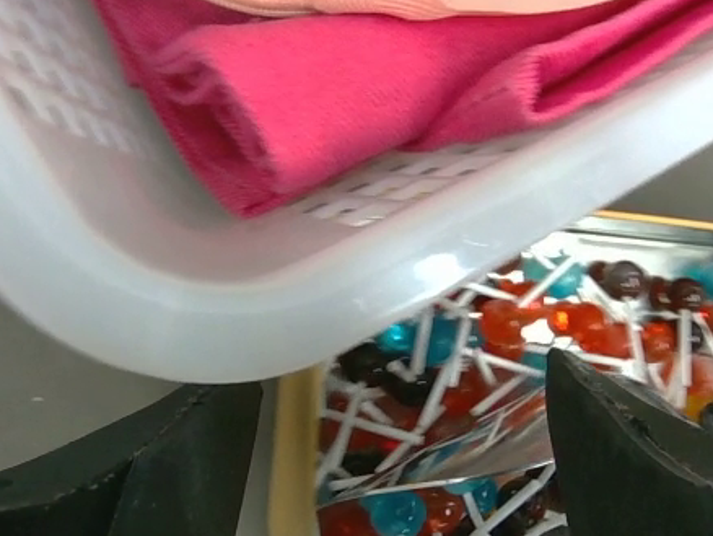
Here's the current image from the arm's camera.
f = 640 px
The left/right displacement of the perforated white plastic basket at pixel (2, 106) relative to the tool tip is 5 centimetres left.
